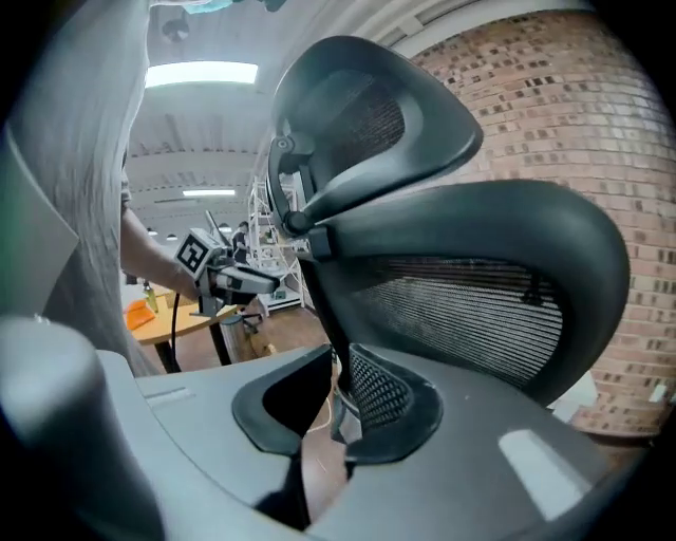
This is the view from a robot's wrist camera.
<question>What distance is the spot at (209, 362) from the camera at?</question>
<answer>~1.05 m</answer>
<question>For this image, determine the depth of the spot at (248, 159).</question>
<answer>~2.52 m</answer>
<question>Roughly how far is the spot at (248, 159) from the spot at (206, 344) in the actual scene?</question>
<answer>~3.21 m</answer>
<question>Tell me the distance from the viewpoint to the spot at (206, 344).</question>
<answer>~1.31 m</answer>
